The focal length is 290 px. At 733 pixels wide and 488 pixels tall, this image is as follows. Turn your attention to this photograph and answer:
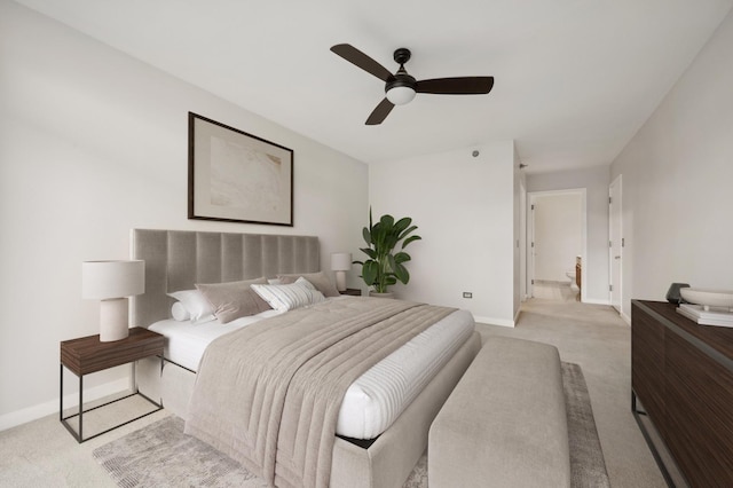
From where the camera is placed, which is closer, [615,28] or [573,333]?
[615,28]

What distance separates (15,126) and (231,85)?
150 centimetres

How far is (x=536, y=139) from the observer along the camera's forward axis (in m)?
4.06

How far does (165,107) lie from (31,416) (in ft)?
7.99

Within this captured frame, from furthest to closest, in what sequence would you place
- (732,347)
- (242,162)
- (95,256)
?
1. (242,162)
2. (95,256)
3. (732,347)

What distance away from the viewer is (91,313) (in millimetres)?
2156

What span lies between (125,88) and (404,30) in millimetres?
2200

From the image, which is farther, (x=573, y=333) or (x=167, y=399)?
(x=573, y=333)

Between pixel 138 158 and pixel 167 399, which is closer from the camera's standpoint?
pixel 167 399

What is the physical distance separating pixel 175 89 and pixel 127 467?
2806 millimetres

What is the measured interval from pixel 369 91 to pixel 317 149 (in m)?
1.59

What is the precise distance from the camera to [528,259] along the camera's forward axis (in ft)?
20.4

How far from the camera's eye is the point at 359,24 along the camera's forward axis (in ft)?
6.43

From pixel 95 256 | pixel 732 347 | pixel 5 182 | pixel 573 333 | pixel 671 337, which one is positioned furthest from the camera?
pixel 573 333

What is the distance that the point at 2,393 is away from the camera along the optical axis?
1804 millimetres

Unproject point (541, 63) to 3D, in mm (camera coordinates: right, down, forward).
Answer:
(1415, -1461, 2375)

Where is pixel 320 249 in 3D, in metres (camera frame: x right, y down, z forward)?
(-0.66, 0.07, 4.18)

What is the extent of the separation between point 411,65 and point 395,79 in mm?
466

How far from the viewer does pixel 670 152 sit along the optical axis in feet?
8.96

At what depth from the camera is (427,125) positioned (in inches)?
143

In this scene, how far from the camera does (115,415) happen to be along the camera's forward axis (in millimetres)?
1993

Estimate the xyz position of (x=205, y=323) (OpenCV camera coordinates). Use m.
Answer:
(-1.23, 0.61, 2.24)

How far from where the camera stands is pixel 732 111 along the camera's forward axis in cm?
182
